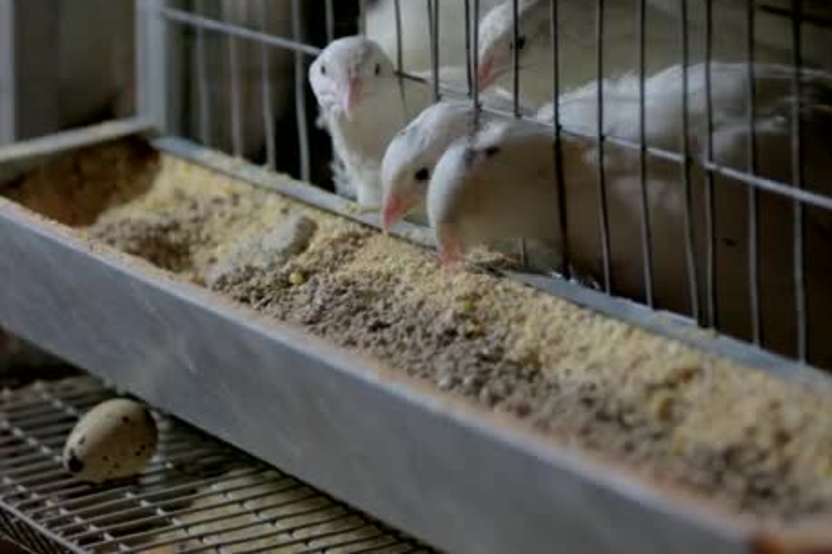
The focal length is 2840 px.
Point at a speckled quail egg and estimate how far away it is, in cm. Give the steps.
Location: (111, 442)
Edge pixels: (66, 467), (151, 416)
Apparent span = √((151 - 66)² + (467 - 416)²) = 99 px
True span ≈ 3.2 cm
Depth = focal length × true span / apparent span = 2840 × 3.2 / 99 = 91.8 cm
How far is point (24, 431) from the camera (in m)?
1.011
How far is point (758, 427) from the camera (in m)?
0.694
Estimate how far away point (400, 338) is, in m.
0.771
